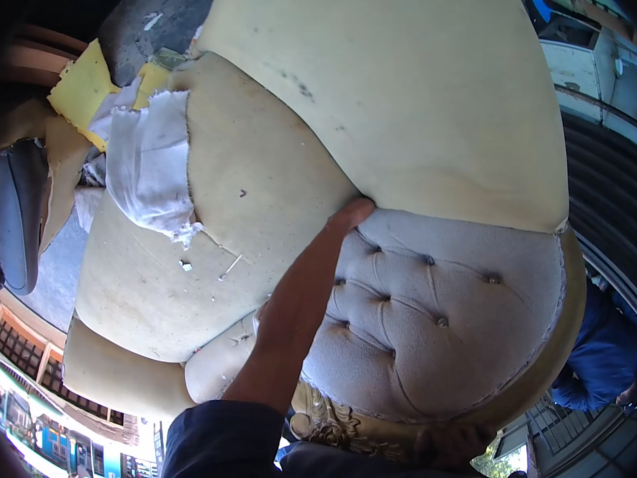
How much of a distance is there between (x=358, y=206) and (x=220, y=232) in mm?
267

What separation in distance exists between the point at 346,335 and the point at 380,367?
0.319 ft

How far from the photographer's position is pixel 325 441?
35.8cm

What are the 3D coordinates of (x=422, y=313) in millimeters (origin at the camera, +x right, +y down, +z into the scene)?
(161, 115, 342)

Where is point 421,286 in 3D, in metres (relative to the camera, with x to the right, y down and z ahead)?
(0.168, 0.077, 0.370)

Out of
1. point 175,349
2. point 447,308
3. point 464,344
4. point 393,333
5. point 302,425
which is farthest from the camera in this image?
point 175,349

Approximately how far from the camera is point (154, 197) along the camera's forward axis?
1.207ft

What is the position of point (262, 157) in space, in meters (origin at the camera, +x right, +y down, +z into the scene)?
(-0.097, -0.141, 0.398)

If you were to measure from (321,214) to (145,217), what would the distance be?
35.0 cm

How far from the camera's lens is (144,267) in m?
0.44

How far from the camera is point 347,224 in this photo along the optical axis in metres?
0.43

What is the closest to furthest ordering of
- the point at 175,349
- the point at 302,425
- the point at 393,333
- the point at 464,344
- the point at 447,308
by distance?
the point at 464,344
the point at 447,308
the point at 393,333
the point at 302,425
the point at 175,349

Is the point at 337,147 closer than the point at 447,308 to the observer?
No

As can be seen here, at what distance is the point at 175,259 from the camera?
446mm

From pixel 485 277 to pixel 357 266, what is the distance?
10.23 inches

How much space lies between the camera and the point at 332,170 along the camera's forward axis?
46.1cm

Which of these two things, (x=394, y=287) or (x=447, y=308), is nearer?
(x=447, y=308)

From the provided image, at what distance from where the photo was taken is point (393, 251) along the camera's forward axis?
448mm

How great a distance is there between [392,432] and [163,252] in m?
0.55

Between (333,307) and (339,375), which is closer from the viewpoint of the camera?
(339,375)

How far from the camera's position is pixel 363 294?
0.45 m

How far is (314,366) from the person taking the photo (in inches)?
16.79

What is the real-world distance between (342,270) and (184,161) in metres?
0.39
